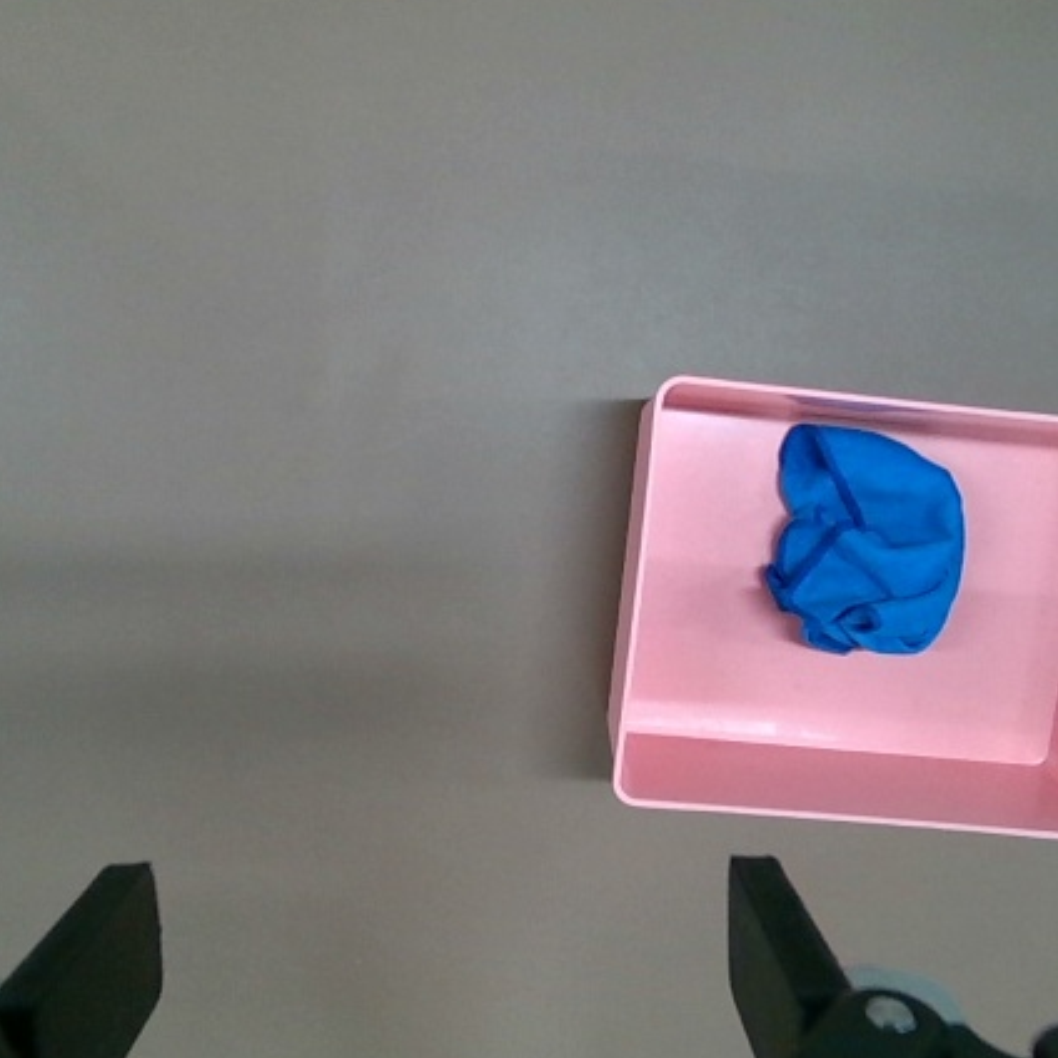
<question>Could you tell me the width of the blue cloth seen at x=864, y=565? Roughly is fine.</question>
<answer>Roughly 11 centimetres.</answer>
